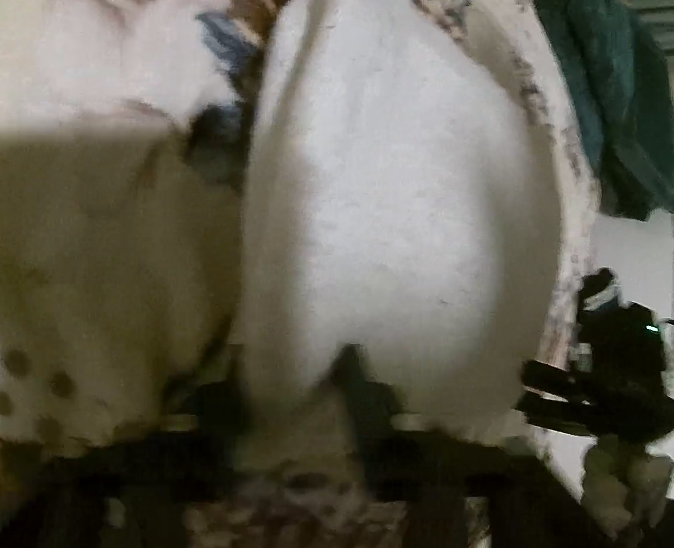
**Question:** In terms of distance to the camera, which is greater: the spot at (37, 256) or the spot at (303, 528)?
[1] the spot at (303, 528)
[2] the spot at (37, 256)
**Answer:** 1

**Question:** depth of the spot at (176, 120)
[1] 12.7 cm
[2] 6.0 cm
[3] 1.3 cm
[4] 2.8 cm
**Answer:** 1

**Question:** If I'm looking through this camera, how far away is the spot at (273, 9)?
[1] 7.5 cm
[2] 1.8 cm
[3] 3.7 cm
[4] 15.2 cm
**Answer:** 4

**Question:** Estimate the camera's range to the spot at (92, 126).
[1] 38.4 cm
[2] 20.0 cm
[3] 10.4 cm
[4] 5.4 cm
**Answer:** 3

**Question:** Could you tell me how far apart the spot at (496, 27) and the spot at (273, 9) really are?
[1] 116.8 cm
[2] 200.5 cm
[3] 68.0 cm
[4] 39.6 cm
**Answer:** 4

